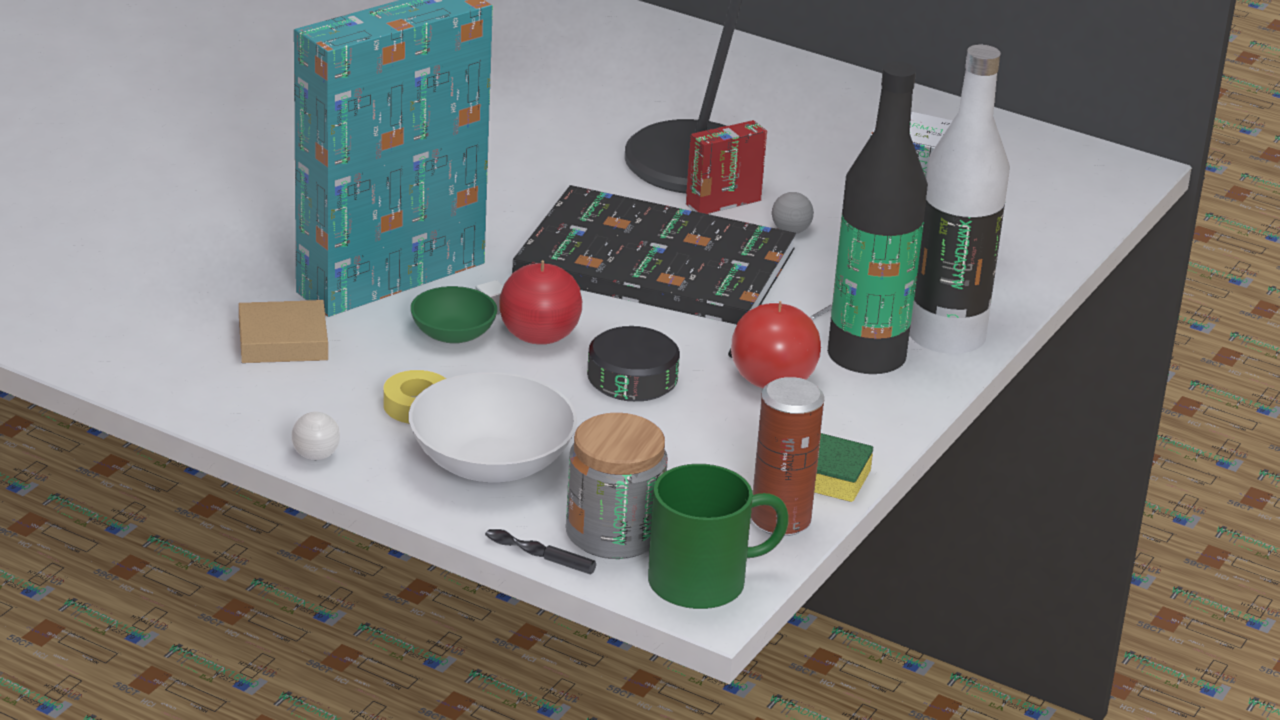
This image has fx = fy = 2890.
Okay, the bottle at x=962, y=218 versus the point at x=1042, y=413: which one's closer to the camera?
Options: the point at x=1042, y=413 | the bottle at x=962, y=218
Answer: the bottle at x=962, y=218
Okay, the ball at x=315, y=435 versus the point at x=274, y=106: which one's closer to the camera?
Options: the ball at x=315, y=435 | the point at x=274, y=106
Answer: the ball at x=315, y=435
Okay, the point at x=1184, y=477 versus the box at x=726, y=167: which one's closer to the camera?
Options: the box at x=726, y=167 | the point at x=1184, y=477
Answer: the box at x=726, y=167
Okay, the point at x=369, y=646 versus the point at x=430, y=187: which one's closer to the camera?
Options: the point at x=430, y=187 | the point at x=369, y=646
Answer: the point at x=430, y=187
